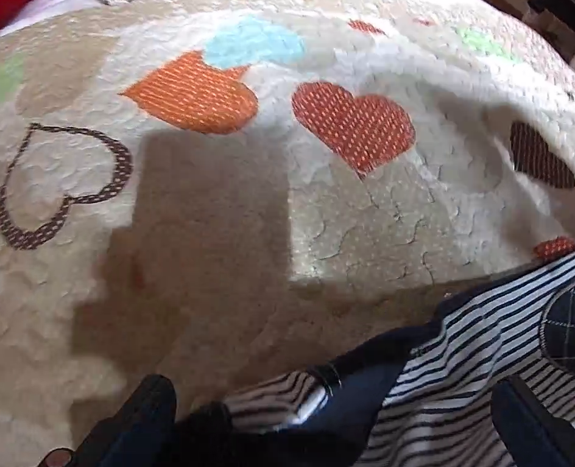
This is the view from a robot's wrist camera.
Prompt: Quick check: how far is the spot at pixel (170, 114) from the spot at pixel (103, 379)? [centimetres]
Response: 17.9 cm.

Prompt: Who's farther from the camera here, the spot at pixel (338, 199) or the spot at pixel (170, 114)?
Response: The spot at pixel (170, 114).

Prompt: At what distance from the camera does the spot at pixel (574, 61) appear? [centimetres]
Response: 121.5 cm.

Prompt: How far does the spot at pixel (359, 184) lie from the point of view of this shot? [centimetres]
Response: 22.3 cm.

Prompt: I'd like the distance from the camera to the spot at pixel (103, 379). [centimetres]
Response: 15.0 cm.

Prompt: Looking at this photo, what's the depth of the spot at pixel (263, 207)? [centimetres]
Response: 20.8 cm.

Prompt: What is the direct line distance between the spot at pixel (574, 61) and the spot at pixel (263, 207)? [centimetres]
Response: 182.8 cm.

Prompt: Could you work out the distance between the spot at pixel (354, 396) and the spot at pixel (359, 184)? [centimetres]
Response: 13.0 cm.

